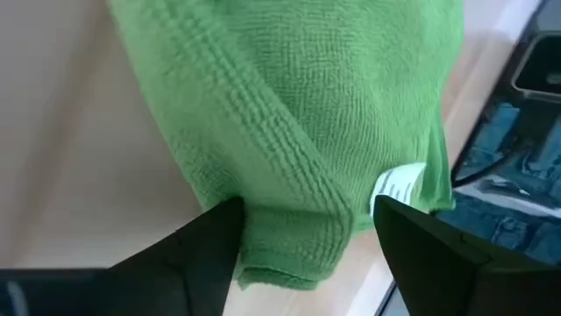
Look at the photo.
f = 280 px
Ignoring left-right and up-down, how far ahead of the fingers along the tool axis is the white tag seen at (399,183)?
Along the tool axis, the white tag seen at (399,183) sits beyond the tool tip by 3.1 centimeters.
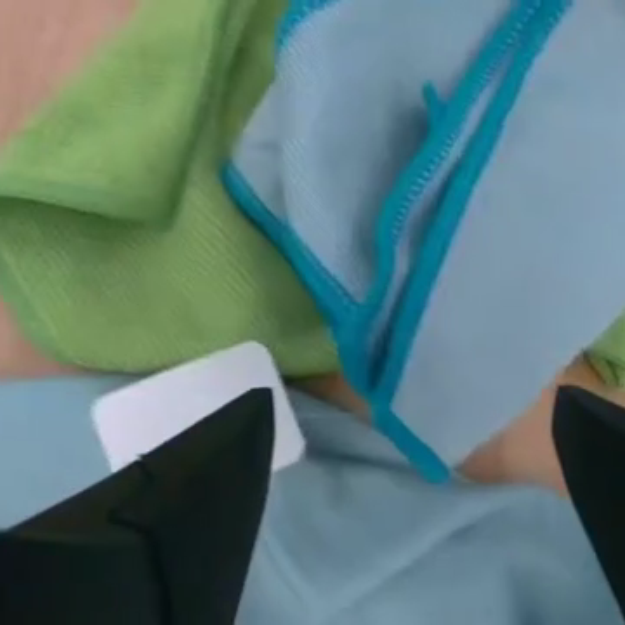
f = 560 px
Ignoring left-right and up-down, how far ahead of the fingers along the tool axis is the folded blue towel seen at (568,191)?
Along the tool axis, the folded blue towel seen at (568,191) sits beyond the tool tip by 7.2 centimeters.
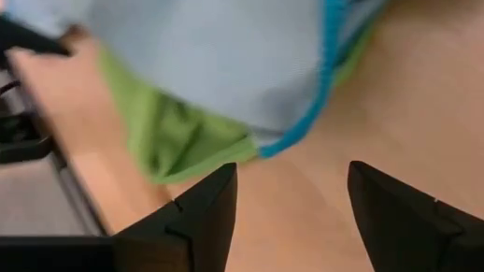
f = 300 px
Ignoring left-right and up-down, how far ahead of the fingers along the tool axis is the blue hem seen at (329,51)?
Along the tool axis, the blue hem seen at (329,51) sits beyond the tool tip by 2.3 centimeters.
